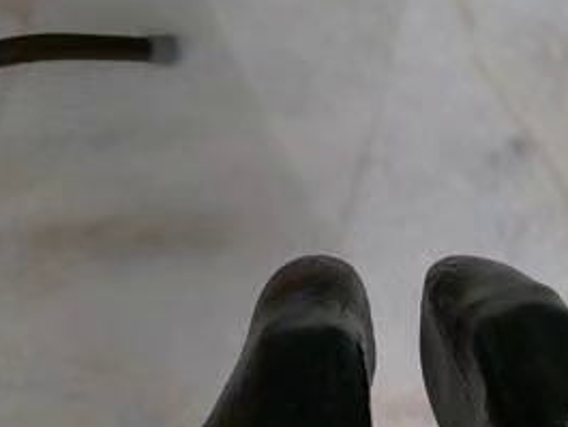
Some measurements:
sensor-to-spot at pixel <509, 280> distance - 8.6 centimetres
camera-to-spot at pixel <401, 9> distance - 79.0 centimetres
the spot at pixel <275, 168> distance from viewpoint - 75.5 centimetres
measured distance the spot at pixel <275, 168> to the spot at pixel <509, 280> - 67.2 centimetres
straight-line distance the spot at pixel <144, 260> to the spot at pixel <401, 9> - 32.3 centimetres
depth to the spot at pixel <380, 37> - 78.4 centimetres
